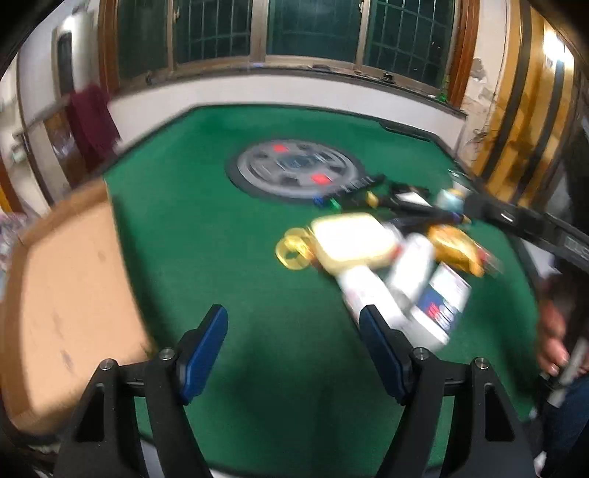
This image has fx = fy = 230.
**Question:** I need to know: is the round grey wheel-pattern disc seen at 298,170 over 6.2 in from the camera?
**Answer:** Yes.

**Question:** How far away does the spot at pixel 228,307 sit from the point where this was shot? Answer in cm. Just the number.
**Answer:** 18.0

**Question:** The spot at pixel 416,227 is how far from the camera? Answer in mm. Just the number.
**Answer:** 226

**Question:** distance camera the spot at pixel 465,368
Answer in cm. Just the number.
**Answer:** 5.9

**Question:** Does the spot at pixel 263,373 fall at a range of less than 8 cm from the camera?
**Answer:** No.

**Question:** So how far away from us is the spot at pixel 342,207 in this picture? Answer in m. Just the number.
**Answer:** 0.263

